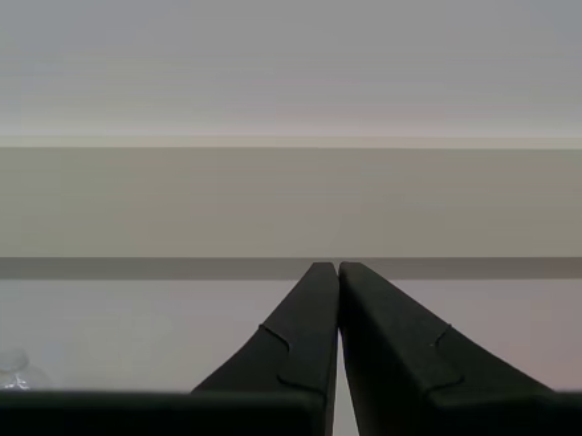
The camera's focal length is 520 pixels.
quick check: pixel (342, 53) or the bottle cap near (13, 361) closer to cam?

I'd say pixel (342, 53).

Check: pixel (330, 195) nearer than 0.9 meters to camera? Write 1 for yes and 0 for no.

1

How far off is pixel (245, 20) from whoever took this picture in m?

0.361 meters, roughly.

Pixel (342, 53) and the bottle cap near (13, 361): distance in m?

Straight line: 0.396 meters.

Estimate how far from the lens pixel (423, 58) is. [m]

I'd estimate 0.374 meters.

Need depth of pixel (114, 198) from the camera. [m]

Depth: 0.388 meters.

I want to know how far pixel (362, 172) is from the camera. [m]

Pixel (362, 172) sits about 0.385 meters away.

